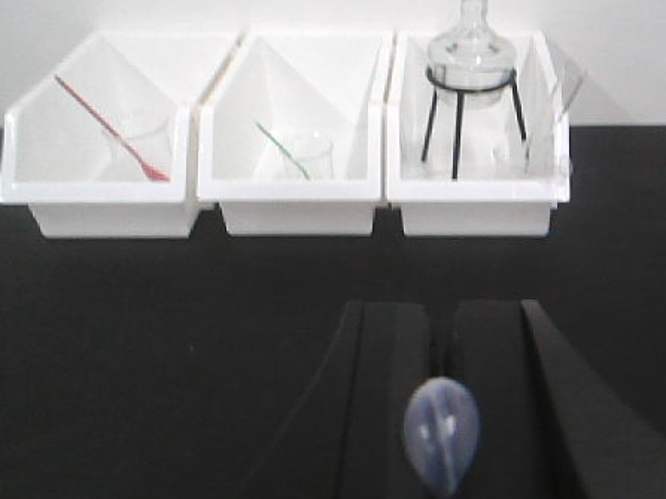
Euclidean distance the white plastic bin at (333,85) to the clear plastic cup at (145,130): 8 inches
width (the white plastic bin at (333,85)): 6 inches
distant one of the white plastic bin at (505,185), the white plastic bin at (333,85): the white plastic bin at (333,85)
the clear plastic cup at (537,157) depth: 26 inches
